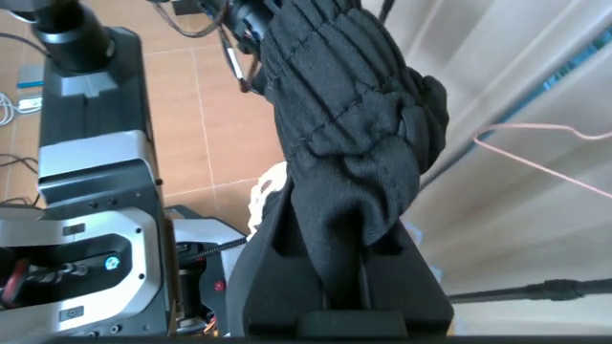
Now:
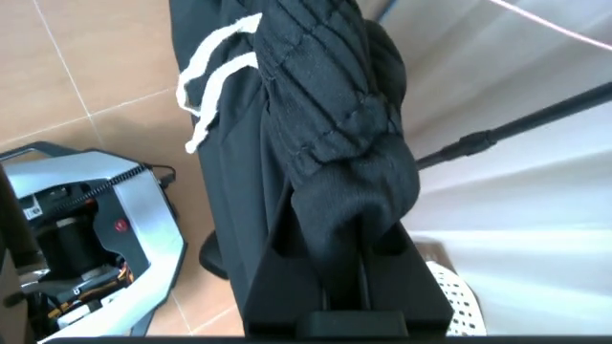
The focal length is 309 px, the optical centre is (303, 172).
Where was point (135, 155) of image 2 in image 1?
[241, 227]
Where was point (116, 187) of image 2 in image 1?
[223, 252]
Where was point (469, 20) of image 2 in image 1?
[564, 160]
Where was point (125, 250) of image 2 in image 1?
[216, 308]
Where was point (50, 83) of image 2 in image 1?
[193, 159]
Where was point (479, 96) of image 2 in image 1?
[578, 233]
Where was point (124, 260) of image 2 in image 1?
[213, 316]
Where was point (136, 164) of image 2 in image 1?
[241, 236]
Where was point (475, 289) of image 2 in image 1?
out of view
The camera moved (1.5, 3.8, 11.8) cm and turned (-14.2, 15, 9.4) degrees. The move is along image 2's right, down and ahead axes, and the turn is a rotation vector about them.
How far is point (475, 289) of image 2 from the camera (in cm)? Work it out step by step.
In image 1: out of view, so can't triangulate
Depth by eye ≈ 91.9 cm
